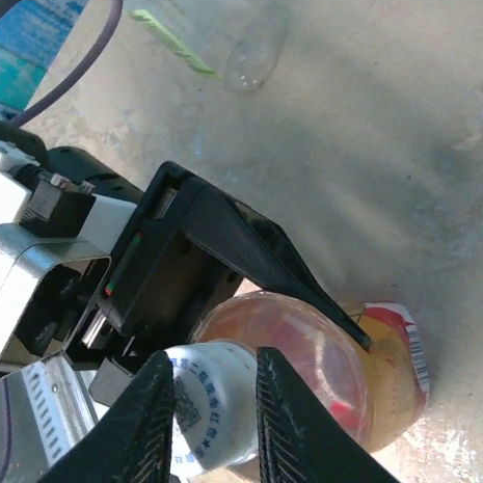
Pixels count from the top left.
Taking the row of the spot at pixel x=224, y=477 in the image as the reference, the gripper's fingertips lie above it.
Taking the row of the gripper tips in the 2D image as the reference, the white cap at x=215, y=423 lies below it.
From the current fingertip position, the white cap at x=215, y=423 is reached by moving 0 centimetres to the left, 1 centimetre down and 1 centimetre back.
